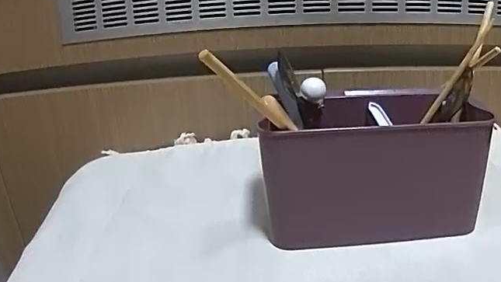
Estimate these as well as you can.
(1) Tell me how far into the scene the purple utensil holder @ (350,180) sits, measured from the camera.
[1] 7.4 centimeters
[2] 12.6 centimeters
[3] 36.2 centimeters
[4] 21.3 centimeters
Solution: 3
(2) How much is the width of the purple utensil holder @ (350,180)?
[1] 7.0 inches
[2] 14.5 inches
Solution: 1
